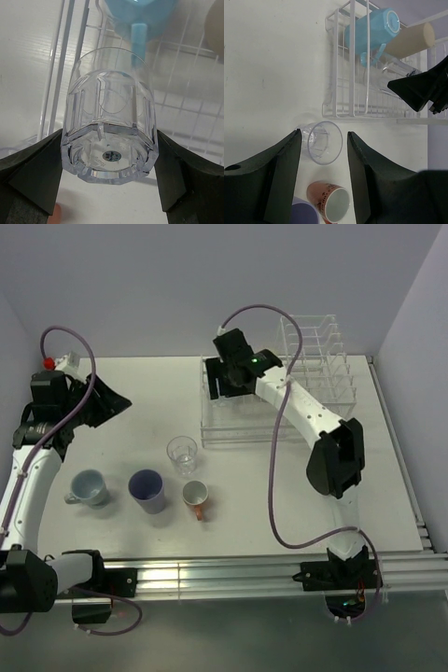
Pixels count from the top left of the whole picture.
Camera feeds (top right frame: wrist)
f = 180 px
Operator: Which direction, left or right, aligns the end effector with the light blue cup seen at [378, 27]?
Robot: Right
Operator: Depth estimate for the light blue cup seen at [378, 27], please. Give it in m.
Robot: 0.378 meters
